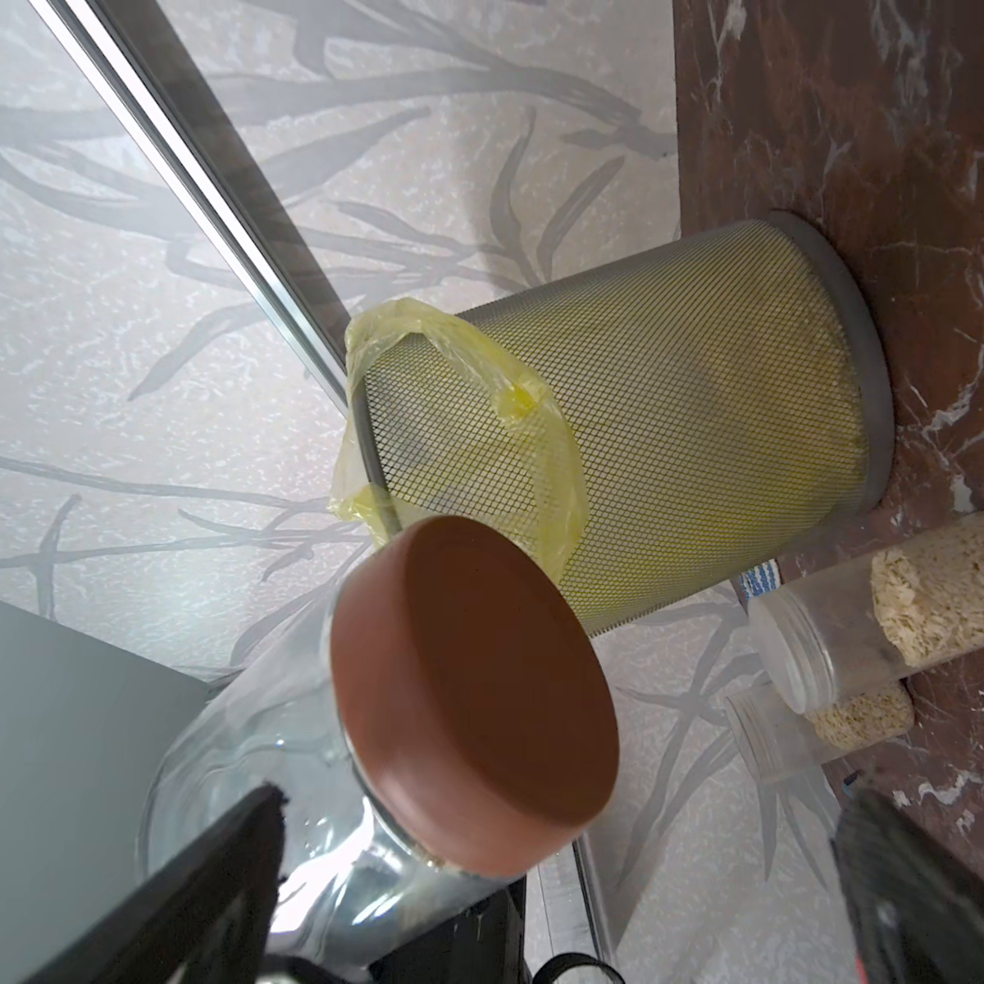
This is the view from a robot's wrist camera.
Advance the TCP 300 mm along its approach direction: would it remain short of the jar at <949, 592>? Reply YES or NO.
NO.
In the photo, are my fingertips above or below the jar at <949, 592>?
Below.
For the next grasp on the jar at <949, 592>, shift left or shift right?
Right.
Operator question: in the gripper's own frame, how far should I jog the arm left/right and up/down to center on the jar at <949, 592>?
173 mm to the right; 57 mm down.
